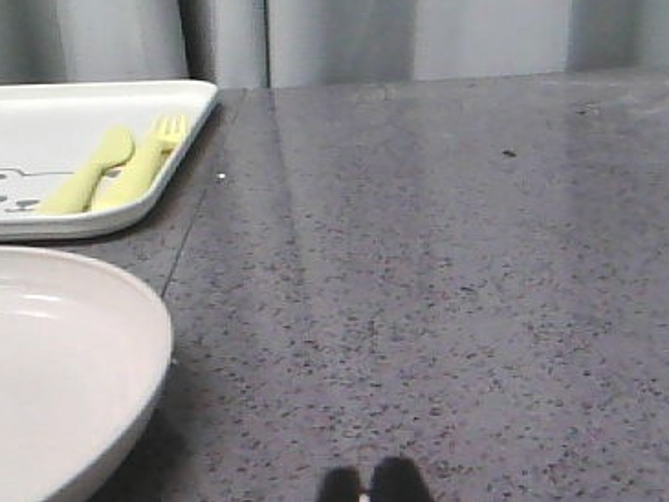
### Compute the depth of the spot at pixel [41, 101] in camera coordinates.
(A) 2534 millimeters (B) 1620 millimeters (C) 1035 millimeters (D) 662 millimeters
(D) 662 millimeters

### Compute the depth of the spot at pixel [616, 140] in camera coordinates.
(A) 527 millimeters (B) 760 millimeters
(A) 527 millimeters

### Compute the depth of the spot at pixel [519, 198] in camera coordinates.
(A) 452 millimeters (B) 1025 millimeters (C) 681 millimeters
(A) 452 millimeters

